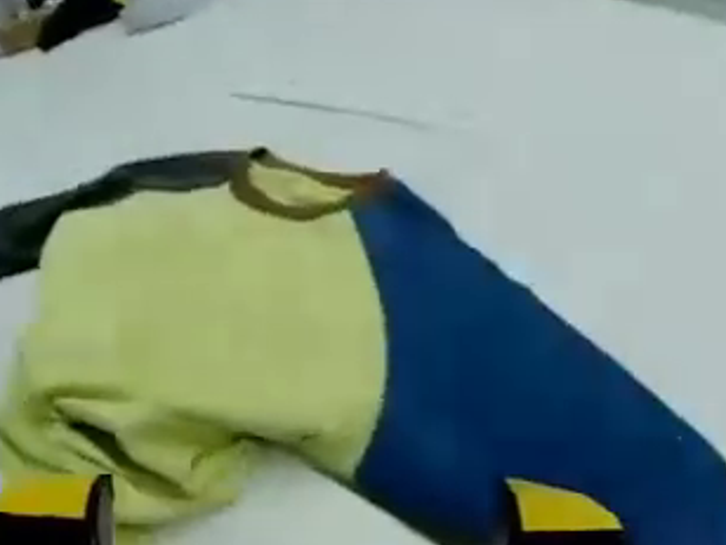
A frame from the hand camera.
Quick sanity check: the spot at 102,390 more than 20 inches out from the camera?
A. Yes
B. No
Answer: B
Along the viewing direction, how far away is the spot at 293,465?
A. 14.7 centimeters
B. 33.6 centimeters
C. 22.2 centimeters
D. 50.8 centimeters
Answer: C
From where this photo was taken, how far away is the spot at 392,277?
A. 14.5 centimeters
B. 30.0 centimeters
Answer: B
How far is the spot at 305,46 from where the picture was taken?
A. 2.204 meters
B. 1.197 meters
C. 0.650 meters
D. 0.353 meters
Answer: C
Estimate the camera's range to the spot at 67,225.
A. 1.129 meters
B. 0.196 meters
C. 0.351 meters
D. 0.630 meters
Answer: C
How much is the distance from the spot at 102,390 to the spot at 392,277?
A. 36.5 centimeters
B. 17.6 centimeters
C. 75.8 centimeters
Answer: B
